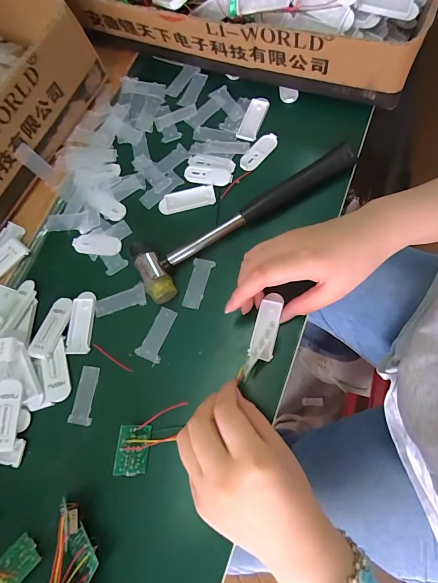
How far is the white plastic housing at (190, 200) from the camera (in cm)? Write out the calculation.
Endpoints: (158, 207), (215, 193)
Real size ≈ 5.9 cm
Apparent size = √((215 - 158)² + (207 - 193)²) = 59 px
Focal length ≈ 350 px
Distance from the camera = focal length × real size / apparent size = 350 × 5.9 / 59 = 35.0 cm
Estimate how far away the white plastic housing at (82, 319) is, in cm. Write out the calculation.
Endpoints: (85, 292), (76, 355)
Real size ≈ 5.9 cm
Apparent size = √((85 - 76)² + (355 - 292)²) = 64 px
Distance from the camera = focal length × real size / apparent size = 350 × 5.9 / 64 = 32.3 cm
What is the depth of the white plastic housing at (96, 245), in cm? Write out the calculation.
Endpoints: (72, 244), (121, 244)
Real size ≈ 4.9 cm
Apparent size = 121 - 72 = 49 px
Distance from the camera = focal length × real size / apparent size = 350 × 4.9 / 49 = 35.0 cm
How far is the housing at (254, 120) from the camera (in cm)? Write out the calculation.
Endpoints: (262, 98), (243, 141)
Real size ≈ 5.0 cm
Apparent size = √((262 - 243)² + (141 - 98)²) = 47 px
Distance from the camera = focal length × real size / apparent size = 350 × 5.0 / 47 = 37.2 cm
